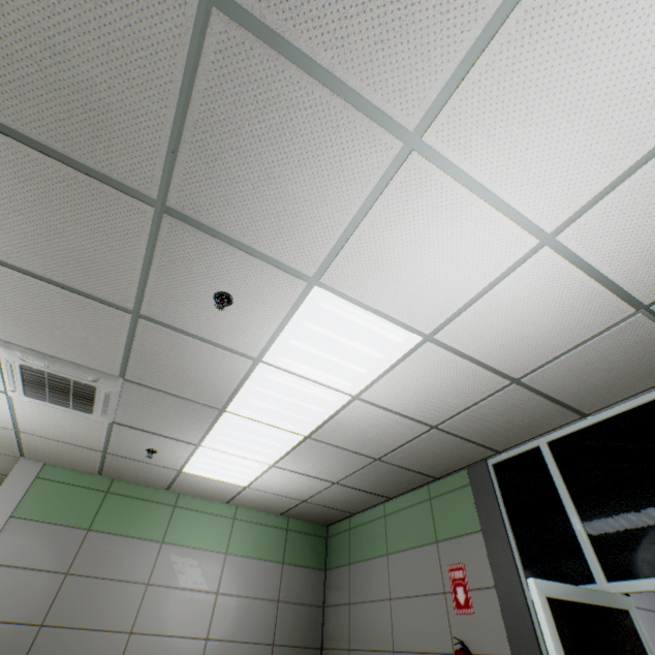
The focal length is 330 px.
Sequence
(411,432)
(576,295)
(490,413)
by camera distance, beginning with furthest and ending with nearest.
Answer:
(411,432), (490,413), (576,295)

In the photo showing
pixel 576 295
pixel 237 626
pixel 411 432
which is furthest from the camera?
pixel 237 626

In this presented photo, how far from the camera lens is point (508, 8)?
1.26 m

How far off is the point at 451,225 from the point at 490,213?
0.20 meters

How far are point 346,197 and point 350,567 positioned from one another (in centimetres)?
581

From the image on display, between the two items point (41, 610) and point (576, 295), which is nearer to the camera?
point (576, 295)

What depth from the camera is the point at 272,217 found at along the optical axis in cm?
190

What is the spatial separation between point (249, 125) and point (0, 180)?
147 cm

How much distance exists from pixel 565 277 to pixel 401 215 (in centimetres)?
116

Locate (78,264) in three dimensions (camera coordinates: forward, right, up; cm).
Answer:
(222, -168, 42)

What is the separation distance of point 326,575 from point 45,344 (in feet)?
18.6

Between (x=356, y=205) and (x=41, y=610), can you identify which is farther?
(x=41, y=610)

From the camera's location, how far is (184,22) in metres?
1.32

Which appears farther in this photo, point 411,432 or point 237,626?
point 237,626

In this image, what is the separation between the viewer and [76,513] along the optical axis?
4.67 meters

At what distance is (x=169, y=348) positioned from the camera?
9.18ft

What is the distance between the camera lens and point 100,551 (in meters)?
4.56

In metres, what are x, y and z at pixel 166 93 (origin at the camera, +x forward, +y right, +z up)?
(1.50, -0.73, 1.06)

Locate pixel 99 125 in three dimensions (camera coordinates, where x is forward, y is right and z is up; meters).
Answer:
(1.61, -1.11, 0.98)

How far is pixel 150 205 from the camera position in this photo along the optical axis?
1899mm

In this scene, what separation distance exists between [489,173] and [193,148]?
1.50 m

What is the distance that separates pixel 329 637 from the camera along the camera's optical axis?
5.16 m

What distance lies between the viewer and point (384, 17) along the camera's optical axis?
1283mm
